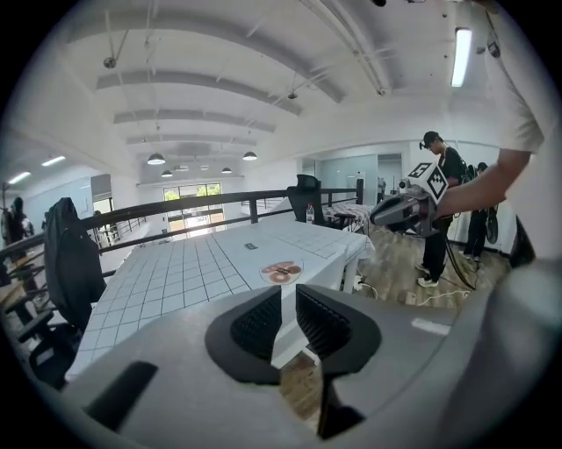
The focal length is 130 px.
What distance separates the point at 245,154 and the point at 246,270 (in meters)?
4.527

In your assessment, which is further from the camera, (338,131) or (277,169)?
(277,169)

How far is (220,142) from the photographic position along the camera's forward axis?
4.446m

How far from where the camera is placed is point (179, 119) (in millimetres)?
2638

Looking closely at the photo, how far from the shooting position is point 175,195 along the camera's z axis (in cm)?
464.2

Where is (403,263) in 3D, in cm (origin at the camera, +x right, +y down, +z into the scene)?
(171.8, 59.6, 150.5)

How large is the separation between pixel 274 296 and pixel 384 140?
398.7 cm

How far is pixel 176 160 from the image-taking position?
4.445m

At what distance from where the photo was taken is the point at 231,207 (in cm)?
556.8

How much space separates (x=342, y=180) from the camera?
4.678m

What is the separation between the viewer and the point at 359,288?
1209 millimetres

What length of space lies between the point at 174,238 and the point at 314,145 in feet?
14.343

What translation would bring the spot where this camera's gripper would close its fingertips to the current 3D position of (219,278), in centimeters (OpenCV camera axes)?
(-22.0, 12.9, 28.0)

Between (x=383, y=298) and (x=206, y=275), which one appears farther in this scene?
(x=383, y=298)

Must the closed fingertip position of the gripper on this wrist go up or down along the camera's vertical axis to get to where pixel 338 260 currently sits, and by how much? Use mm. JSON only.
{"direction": "down", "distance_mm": 50}

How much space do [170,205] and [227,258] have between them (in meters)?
0.601

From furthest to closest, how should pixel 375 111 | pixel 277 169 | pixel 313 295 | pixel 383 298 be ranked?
pixel 277 169
pixel 375 111
pixel 383 298
pixel 313 295

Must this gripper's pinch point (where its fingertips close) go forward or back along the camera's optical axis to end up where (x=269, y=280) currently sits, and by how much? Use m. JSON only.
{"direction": "forward", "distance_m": 0.277}

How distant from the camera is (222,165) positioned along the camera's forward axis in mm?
5583

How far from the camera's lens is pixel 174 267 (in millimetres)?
435

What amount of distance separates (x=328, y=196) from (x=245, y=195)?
4.719 feet

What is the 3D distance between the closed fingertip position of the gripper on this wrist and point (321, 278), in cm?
21.9

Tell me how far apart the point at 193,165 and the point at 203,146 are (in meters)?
0.936

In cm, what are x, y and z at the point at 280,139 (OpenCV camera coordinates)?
(-17.2, -317.1, 458.6)

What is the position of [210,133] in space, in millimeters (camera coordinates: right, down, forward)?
(-2800, -3346, 4041)

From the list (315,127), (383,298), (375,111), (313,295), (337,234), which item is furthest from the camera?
(315,127)

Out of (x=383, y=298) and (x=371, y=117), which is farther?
(x=371, y=117)
